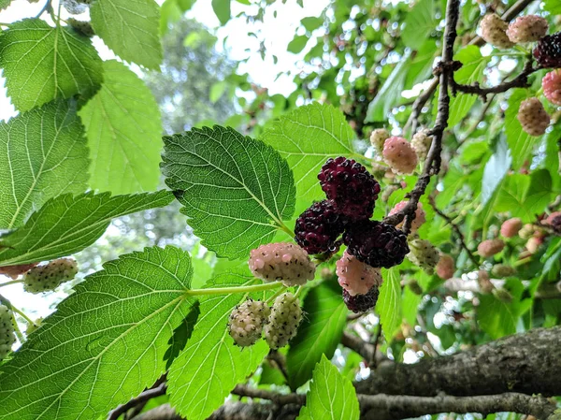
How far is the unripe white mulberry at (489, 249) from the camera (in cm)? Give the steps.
Edge pixels: (477, 250), (504, 243)
Real size ≈ 2.3 cm
Apparent size = sqrt((504 - 477)^2 + (250 - 243)^2) = 28 px
Focal length ≈ 410 px
Depth = focal length * real size / apparent size = 410 * 2.3 / 28 = 33.7 cm
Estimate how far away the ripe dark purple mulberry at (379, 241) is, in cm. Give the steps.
Edge pixels: (344, 244), (408, 244)
Real size ≈ 2.0 cm
Apparent size = 408 - 344 = 64 px
Depth = focal length * real size / apparent size = 410 * 2.0 / 64 = 12.8 cm
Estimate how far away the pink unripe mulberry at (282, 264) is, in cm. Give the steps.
Edge pixels: (248, 265), (315, 265)
Real size ≈ 2.2 cm
Apparent size = 315 - 248 = 67 px
Depth = focal length * real size / apparent size = 410 * 2.2 / 67 = 13.5 cm
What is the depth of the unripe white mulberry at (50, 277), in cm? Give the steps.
Edge pixels: (23, 285), (78, 267)
Real size ≈ 2.3 cm
Apparent size = sqrt((78 - 23)^2 + (285 - 267)^2) = 58 px
Depth = focal length * real size / apparent size = 410 * 2.3 / 58 = 16.3 cm
